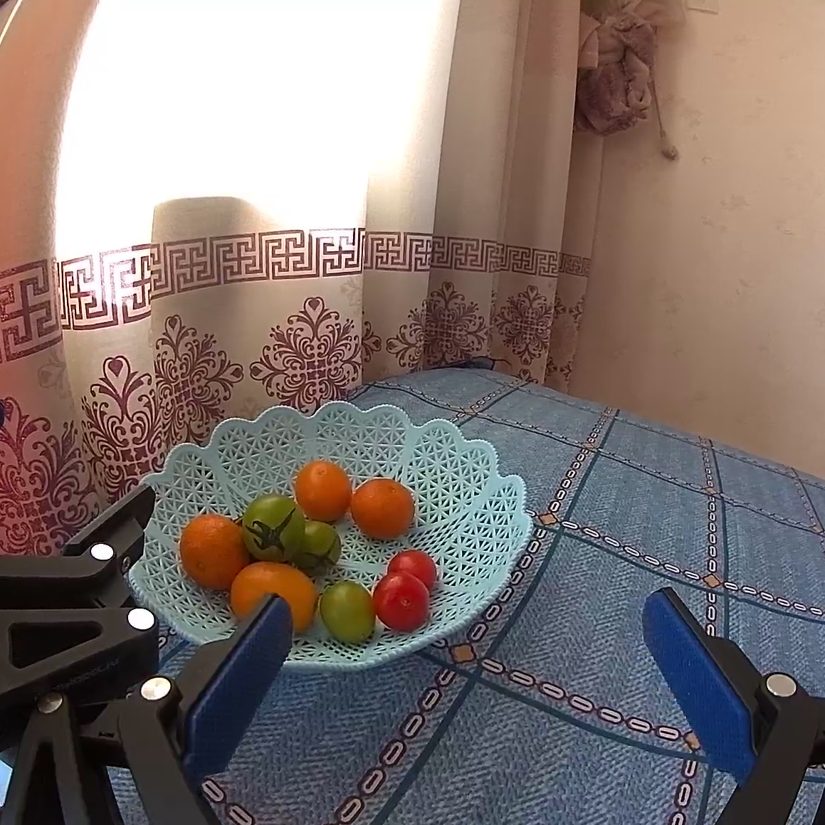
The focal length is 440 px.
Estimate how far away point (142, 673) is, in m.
0.08
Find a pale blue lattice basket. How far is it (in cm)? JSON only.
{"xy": [473, 525], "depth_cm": 25.4}
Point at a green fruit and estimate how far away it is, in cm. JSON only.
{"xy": [347, 605], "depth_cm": 19.0}
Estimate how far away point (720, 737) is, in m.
0.07
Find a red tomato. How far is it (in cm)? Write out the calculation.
Position in the image: (398, 596)
Edge pixels: (400, 572), (400, 631)
Span in the image = 631 - 572 = 59 px
Actual span: about 2.7 cm
Distance = focal length * actual span / span in the image = 440 * 2.7 / 59 = 20.1 cm
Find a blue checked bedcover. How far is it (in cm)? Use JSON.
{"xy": [521, 769], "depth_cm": 15.0}
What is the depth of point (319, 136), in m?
0.33
